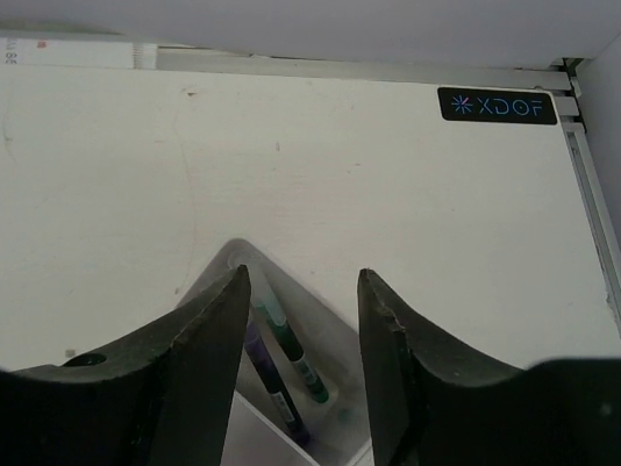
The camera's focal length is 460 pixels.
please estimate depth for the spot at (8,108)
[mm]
335
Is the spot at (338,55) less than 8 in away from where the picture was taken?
no
